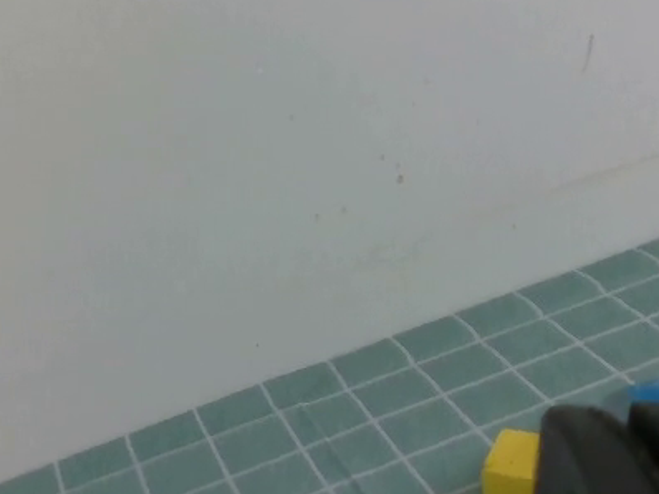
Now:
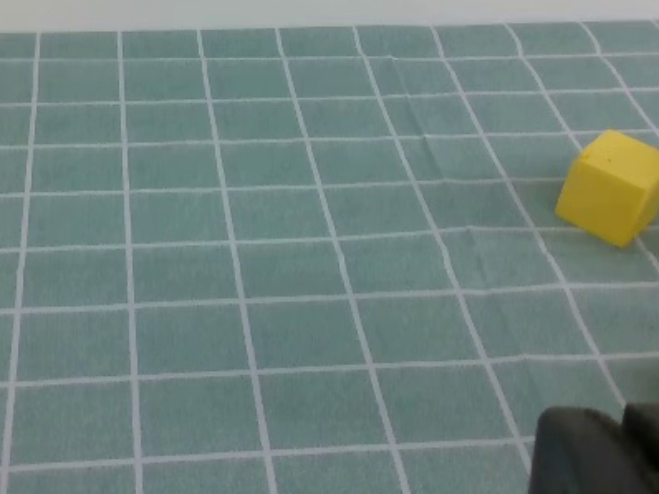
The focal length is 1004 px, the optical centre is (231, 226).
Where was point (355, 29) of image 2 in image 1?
[262, 385]
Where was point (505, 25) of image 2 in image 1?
[390, 338]
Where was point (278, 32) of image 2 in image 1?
[197, 412]
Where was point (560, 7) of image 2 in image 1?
[431, 306]
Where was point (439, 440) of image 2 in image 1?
out of view
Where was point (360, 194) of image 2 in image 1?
out of view
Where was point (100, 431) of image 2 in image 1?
out of view
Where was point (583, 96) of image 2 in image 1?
[477, 388]
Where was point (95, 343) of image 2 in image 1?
out of view
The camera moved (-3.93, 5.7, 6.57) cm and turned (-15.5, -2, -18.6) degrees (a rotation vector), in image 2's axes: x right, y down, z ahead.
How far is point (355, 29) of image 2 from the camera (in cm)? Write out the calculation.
Same point in image 1: (262, 385)
Lens distortion: small
Without the rotation = (262, 385) rotated by (15.5, 2, 18.6) degrees = (288, 124)
Disparity in y = 124 − 29 = 95 px
Pixels from centre = 124 − 226 = -102 px
Depth = (focal length × move down − pixels from centre × move ahead) ÷ disparity = (1004 × 5.7 − (-102) × 6.57) ÷ 95 = (5722.8 − (-670.14)) ÷ 95 = 6392.94 ÷ 95 = 67.3 cm
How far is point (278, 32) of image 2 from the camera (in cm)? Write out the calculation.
Same point in image 1: (197, 412)
Lens distortion: small
Without the rotation = (197, 412) rotated by (15.5, 2, 18.6) degrees = (219, 128)
Disparity in y = 128 − 32 = 96 px
Pixels from centre = 128 − 226 = -98 px
Depth = (focal length × move down − pixels from centre × move ahead) ÷ disparity = (1004 × 5.7 − (-98) × 6.57) ÷ 96 = (5722.8 − (-643.86)) ÷ 96 = 6366.66 ÷ 96 = 66.3 cm
